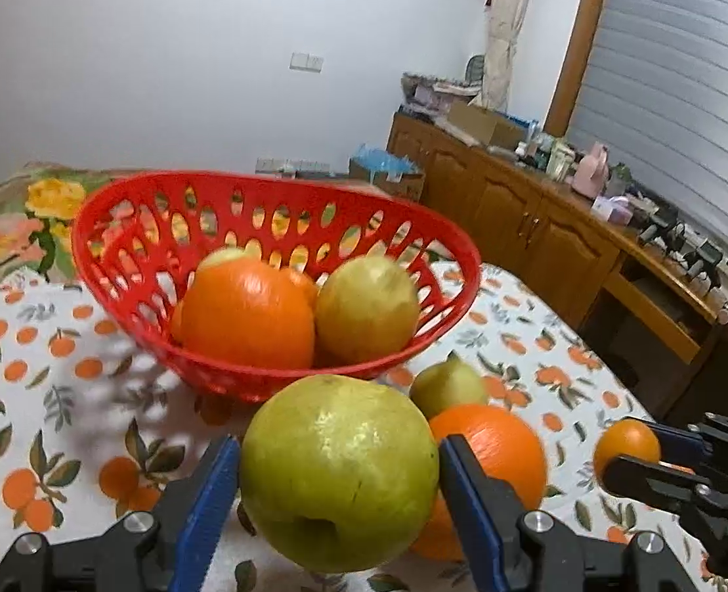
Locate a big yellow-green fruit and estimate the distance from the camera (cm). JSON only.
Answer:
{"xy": [340, 473], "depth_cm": 9.2}

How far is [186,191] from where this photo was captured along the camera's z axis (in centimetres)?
30.0

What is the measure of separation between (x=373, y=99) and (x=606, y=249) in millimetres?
1531

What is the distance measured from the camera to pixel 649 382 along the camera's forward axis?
4.178 ft

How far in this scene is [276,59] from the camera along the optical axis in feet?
5.782

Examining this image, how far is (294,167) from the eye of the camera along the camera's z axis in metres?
2.170

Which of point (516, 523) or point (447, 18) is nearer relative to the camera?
point (516, 523)

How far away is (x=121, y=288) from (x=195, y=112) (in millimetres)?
1926

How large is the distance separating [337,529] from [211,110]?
2.110 metres

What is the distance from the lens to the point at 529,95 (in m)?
1.821

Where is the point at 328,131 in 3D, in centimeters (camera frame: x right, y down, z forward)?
(-18.8, -92.4, 212.9)

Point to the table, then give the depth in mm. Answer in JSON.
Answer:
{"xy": [18, 427], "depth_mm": 169}

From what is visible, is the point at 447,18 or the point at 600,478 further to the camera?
the point at 447,18

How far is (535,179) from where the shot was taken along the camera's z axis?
148.7 cm

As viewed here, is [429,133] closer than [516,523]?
No

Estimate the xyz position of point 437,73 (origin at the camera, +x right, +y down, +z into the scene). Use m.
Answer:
(0.451, -1.347, 2.142)

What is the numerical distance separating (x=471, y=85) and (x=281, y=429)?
2323mm

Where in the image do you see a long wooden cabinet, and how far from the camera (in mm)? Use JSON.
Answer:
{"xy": [543, 230], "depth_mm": 1407}

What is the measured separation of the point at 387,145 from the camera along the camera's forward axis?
2296 mm

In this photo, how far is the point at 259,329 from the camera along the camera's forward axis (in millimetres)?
202
